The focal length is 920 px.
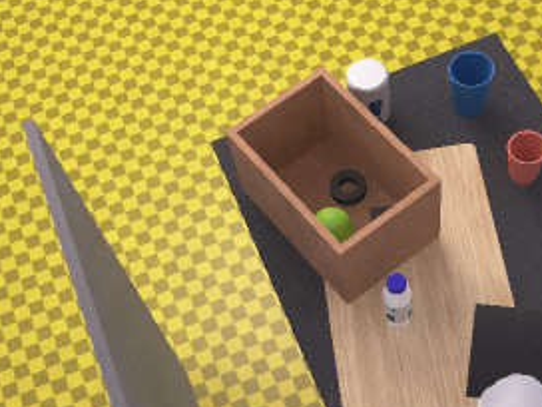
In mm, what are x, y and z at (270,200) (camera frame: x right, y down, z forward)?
(-1, -5, 1541)

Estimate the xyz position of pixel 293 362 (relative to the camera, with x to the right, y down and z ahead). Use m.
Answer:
(0.061, 0.422, 2.444)

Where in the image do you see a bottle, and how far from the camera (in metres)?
(397,300), 1.404 metres

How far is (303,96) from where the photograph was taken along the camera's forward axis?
1569 millimetres

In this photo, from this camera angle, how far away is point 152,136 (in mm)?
2916

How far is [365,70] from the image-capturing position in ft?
5.34

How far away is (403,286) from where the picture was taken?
4.548ft

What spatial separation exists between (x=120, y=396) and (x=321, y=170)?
1.934ft

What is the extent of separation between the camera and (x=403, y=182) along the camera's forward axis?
151.9cm

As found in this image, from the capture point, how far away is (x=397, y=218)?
4.625 feet

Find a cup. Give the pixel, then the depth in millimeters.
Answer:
(527, 150), 1586 millimeters

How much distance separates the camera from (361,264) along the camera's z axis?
4.727 feet

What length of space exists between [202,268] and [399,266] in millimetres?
1179

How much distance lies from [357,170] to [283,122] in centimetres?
16.6

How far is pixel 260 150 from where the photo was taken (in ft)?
5.23
